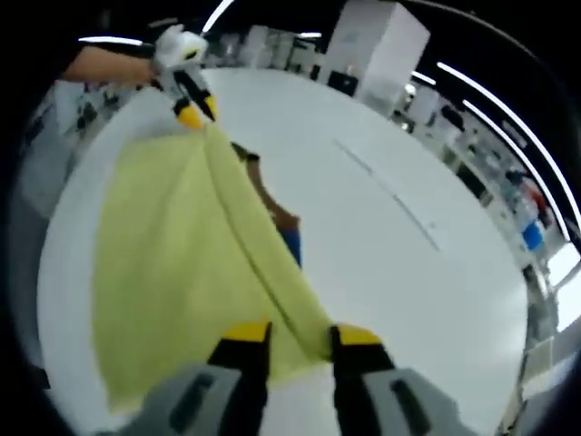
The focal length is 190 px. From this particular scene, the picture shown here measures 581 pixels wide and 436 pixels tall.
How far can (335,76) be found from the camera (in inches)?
71.78

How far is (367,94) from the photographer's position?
1937 mm

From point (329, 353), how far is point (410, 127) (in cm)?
318.6

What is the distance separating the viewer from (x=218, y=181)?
0.192 metres

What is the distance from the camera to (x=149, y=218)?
14.7 centimetres

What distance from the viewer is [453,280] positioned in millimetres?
202

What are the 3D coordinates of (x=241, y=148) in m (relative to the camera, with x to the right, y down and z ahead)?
(-0.082, -0.124, 0.246)

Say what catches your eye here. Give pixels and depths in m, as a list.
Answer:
- template (283,222): 0.185 m

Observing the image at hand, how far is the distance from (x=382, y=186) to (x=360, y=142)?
0.174m

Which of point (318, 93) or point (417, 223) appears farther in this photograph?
point (318, 93)

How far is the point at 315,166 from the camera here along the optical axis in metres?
0.267

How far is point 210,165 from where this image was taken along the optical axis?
8.12 inches

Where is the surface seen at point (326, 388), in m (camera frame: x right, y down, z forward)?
(0.021, 0.112, 0.104)

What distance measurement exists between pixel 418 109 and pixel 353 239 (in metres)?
2.307

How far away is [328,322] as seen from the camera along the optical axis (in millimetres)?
114

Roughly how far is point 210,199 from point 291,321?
14.1cm

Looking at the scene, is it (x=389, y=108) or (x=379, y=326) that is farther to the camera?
(x=389, y=108)
